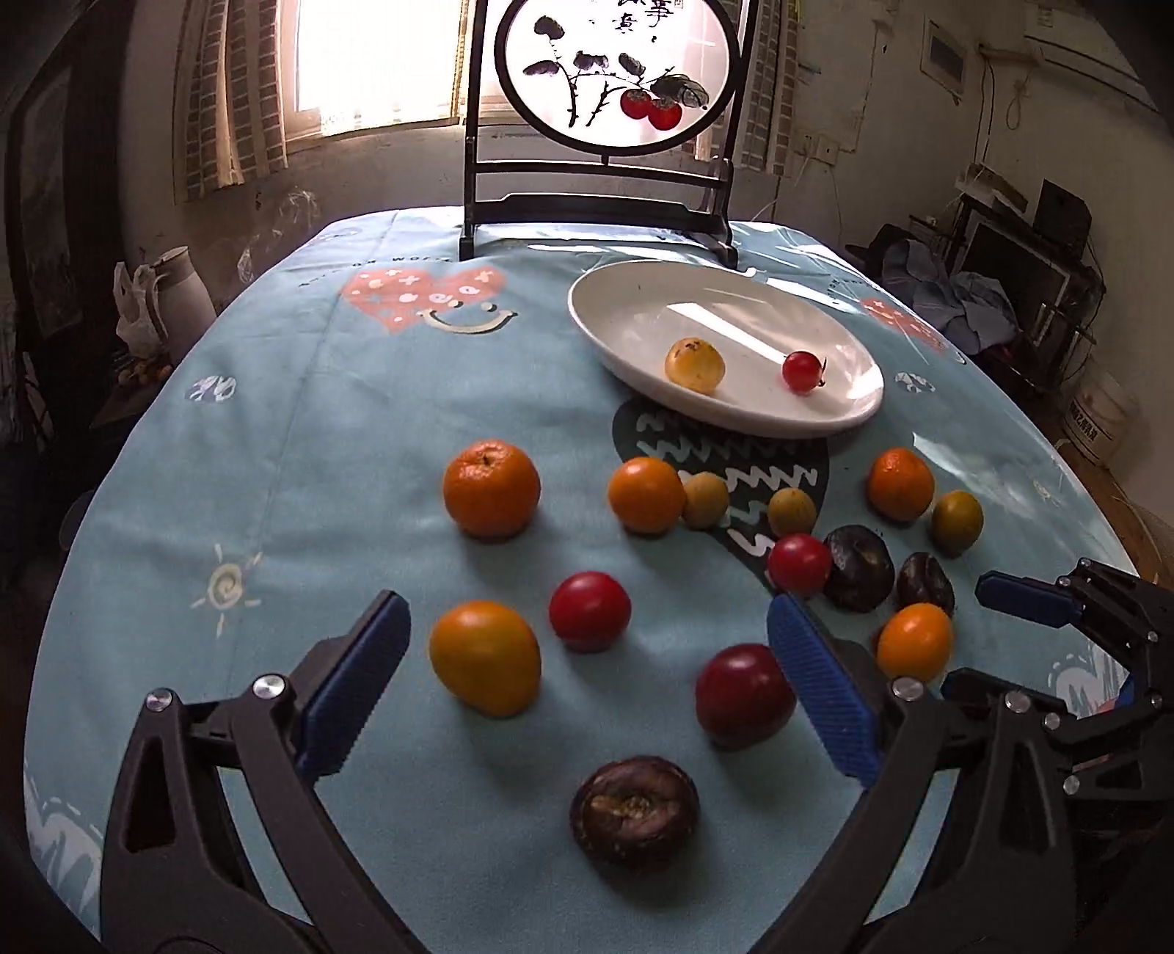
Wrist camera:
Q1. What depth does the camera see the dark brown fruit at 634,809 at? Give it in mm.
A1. About 108 millimeters from the camera.

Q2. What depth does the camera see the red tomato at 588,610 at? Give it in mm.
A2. About 157 millimeters from the camera.

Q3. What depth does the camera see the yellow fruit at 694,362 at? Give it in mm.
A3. About 267 millimeters from the camera.

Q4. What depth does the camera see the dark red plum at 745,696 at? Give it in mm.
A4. About 127 millimeters from the camera.

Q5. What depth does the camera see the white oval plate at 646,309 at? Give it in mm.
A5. About 382 millimeters from the camera.

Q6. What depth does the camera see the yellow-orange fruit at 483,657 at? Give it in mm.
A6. About 132 millimeters from the camera.

